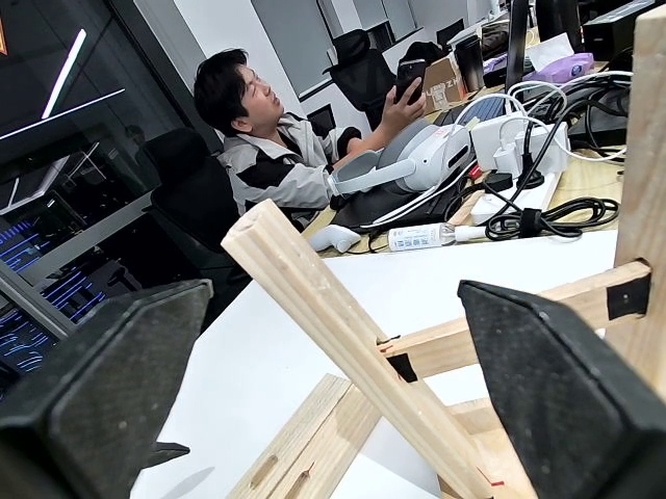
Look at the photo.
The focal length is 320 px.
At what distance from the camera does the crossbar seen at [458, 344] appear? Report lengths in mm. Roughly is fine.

159 millimetres.

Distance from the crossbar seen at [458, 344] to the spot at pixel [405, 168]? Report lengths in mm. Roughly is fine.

Looks like 440 millimetres.

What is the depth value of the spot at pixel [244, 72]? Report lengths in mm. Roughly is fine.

Approximately 870 millimetres.

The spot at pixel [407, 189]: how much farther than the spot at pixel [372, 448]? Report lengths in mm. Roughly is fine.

Depth difference is 305 millimetres.

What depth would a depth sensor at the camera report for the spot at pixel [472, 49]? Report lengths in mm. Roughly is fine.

Maybe 1106 millimetres.

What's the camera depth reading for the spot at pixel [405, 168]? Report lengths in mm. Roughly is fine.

The camera is 541 millimetres from the spot at pixel [405, 168].

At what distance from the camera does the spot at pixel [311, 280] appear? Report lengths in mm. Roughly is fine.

About 144 millimetres.

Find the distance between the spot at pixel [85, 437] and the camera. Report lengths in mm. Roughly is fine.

About 52 millimetres from the camera.

